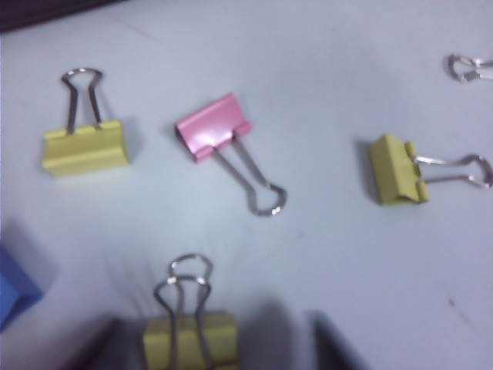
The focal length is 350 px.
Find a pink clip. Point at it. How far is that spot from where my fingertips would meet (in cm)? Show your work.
Where the fingertips would meet: pixel (218, 326), depth ≈ 9.5 cm
Pink clip: pixel (209, 129), depth ≈ 12.5 cm
Ahead = object depth − fingertip depth = 12.5 − 9.5 = 3.0 cm
Right of the fingertips ≈ -0.6 cm
Down from the fingertips ≈ -5.8 cm
Straight-line distance = √(ahead² + right² + down²) = √(3.0² + (-0.6)² + (-5.8)²) = 6.6 cm
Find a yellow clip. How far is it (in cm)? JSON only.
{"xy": [88, 148], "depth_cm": 11.6}
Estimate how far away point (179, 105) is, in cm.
13.3
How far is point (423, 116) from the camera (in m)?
0.142
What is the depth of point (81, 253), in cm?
11.0
